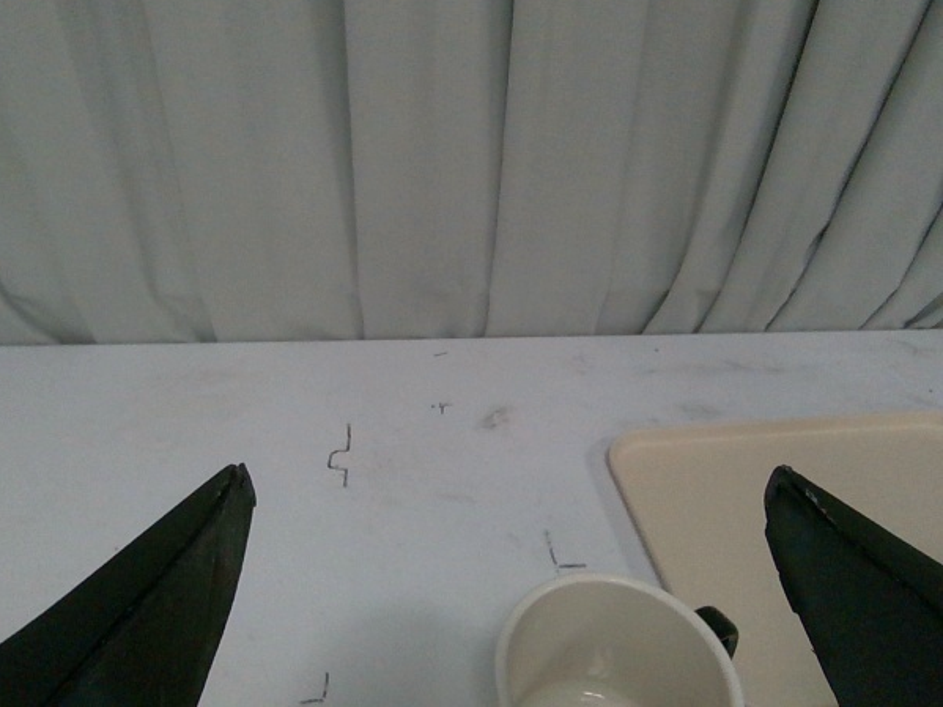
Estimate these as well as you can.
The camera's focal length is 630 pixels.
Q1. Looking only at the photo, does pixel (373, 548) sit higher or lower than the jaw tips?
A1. Pixel (373, 548) is lower in the photo.

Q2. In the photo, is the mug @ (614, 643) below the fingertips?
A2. Yes.

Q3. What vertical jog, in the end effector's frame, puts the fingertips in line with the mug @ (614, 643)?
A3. Move the gripper 0.207 m down.

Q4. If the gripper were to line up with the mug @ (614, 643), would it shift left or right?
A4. Right, as far as I can tell.

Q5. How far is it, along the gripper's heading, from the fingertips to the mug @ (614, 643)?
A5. I'd say 0.109 m.

